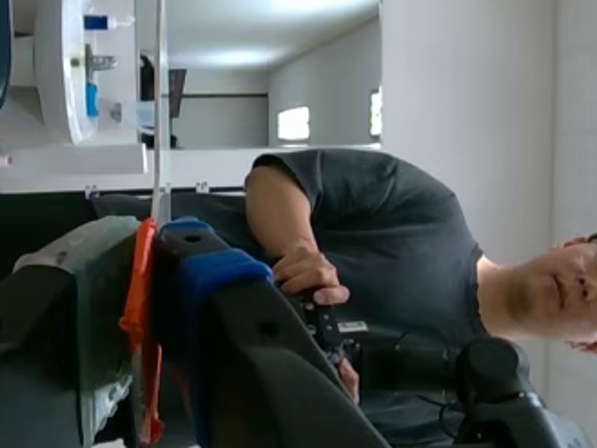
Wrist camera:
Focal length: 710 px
Find which of the surface at (463,370) and the surface at (485,75) lies farther from the camera. The surface at (485,75)
Estimate the distance between the camera and the surface at (490,129). About 2.75m
Estimate the camera's range to the surface at (518,102). About 2.76m
I need to know which is nearer the camera, the surface at (360,189) or the surface at (222,44). The surface at (360,189)
Judge whether the surface at (438,64) lies more than 1.4m away from the camera. Answer yes or no. Yes
